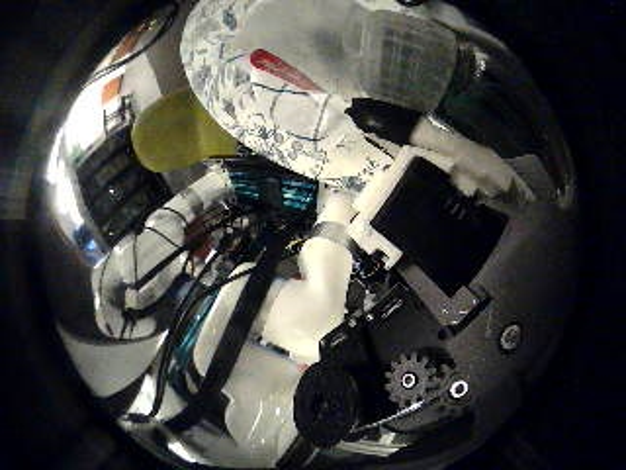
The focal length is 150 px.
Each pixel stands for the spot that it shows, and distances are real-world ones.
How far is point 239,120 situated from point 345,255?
0.344 metres

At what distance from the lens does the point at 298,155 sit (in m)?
0.270

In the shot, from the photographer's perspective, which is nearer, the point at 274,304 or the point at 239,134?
the point at 274,304

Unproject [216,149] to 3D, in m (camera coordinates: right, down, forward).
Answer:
(-0.615, -0.528, 0.781)

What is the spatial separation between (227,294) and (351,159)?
0.930 feet

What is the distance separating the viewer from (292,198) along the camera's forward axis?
1.438 feet

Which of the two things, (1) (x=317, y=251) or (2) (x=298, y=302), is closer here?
(2) (x=298, y=302)

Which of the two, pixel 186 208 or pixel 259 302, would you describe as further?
pixel 186 208

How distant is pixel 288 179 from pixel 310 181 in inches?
2.56

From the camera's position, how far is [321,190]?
14.35 inches

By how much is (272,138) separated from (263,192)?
22.5 cm

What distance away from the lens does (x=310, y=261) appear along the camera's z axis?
8.71 inches

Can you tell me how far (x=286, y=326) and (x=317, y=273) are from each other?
0.266ft

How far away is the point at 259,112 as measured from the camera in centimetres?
22.8

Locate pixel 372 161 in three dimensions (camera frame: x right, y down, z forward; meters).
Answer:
(0.105, -0.120, 0.230)

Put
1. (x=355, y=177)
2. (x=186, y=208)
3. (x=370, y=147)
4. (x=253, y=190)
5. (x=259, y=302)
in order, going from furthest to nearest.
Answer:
(x=253, y=190) > (x=186, y=208) > (x=355, y=177) > (x=370, y=147) > (x=259, y=302)

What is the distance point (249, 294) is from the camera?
0.168m

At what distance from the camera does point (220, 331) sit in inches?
5.33

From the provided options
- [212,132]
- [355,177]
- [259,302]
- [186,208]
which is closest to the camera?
[259,302]

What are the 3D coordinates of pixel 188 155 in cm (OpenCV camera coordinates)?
(-72.1, -44.6, 65.1)

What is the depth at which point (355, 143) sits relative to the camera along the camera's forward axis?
0.725 ft

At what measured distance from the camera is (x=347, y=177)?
0.877 feet
